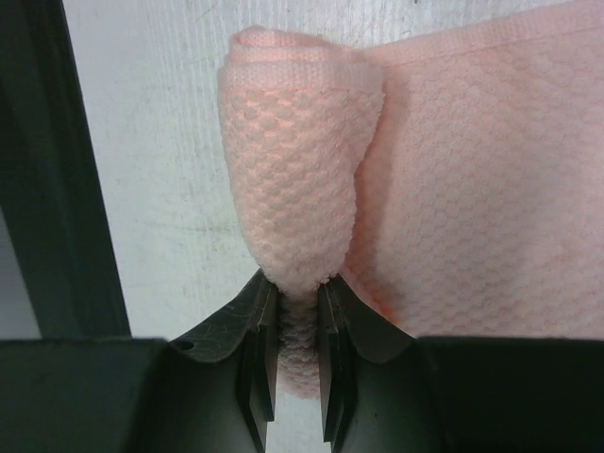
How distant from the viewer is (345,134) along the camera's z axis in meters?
0.11

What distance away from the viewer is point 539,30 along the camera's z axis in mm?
102

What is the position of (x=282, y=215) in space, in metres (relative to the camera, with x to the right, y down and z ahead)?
(-0.005, -0.003, 0.109)

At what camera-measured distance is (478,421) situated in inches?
1.11

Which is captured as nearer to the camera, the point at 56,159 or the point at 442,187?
the point at 442,187

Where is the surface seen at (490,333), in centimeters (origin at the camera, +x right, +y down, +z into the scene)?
(6.9, 4.0, 13.5)

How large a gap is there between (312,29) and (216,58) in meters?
0.05

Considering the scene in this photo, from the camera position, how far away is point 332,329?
0.280 ft

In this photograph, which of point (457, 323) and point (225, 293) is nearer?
point (457, 323)

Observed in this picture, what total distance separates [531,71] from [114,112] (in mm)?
193

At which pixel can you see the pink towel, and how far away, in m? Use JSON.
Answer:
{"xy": [472, 170], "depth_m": 0.119}

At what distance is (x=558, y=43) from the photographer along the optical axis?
3.97 inches

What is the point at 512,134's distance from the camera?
111 millimetres

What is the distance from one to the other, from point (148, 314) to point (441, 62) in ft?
0.74

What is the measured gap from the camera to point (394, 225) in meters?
0.14

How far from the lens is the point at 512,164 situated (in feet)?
0.37

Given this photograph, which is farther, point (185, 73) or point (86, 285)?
point (86, 285)

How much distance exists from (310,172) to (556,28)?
7.7cm
